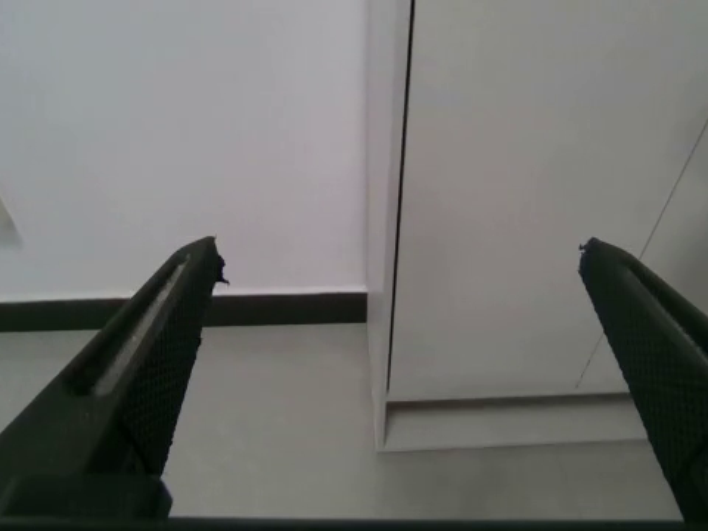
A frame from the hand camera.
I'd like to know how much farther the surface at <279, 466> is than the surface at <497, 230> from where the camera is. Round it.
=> 0.22m
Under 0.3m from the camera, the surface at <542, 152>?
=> no
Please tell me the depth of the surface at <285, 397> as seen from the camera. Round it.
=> 0.69m
